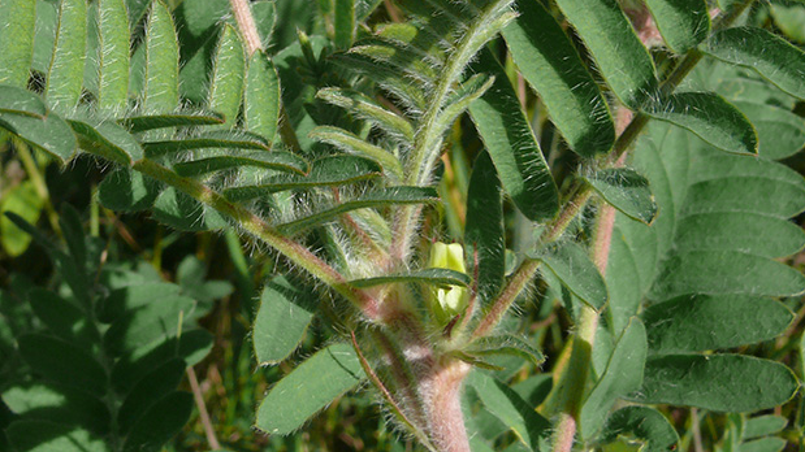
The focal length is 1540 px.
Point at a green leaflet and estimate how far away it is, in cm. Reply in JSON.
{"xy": [717, 382], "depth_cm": 21.6}
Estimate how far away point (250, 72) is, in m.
0.199
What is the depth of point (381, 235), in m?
0.205
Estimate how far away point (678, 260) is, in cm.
22.9
